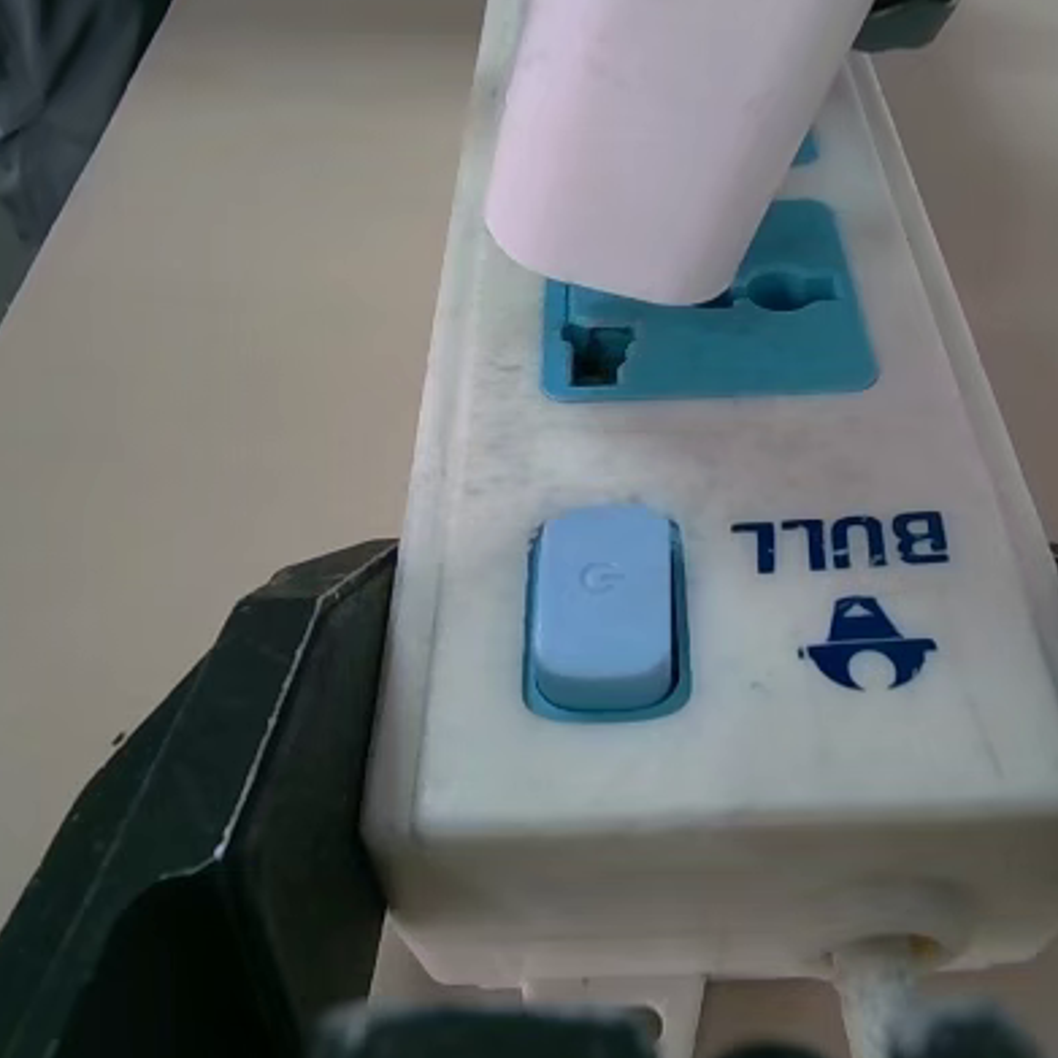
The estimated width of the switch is 1.2 cm.
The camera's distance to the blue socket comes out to 10.5 cm.
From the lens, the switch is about 8.0 cm away.
